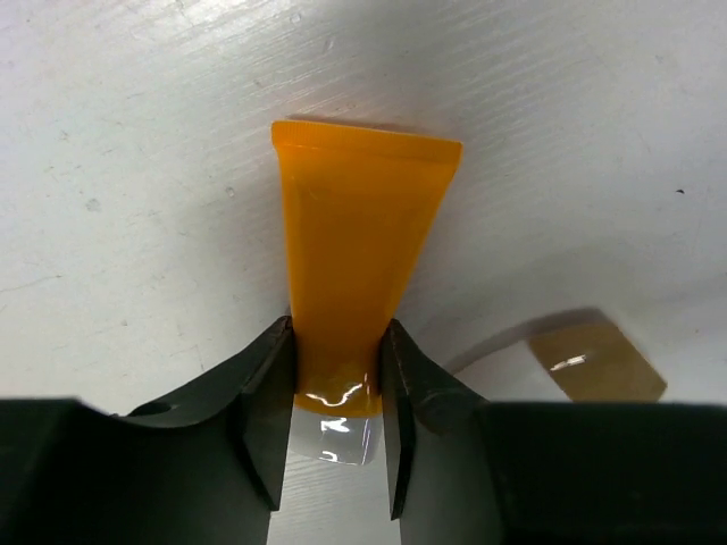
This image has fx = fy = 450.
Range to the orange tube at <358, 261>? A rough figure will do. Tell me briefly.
The orange tube at <358, 261> sits about 122 mm away.
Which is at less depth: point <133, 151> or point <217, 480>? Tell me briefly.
Looks like point <217, 480>.
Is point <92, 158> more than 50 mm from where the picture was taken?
yes
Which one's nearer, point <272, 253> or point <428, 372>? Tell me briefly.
The closer one is point <428, 372>.
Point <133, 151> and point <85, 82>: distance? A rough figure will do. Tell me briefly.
About 19 mm.
